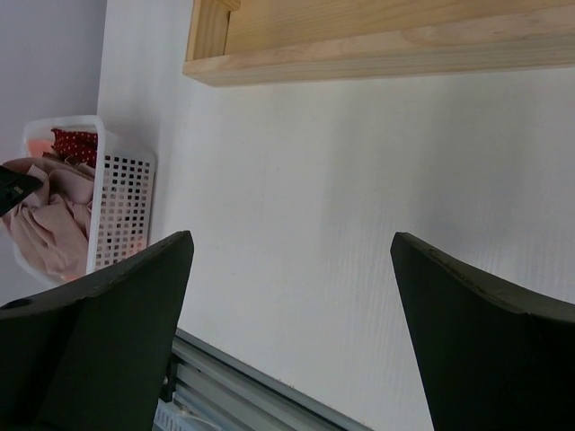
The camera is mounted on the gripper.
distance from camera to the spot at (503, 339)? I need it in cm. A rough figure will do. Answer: 8 cm
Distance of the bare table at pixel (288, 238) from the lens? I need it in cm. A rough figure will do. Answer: 33 cm
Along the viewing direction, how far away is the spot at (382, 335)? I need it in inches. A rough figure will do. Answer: 11 in
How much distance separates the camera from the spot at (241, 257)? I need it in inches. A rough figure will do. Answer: 14 in
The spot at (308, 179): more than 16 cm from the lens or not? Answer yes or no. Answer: yes
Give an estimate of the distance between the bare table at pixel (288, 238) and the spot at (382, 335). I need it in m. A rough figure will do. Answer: 0.12 m
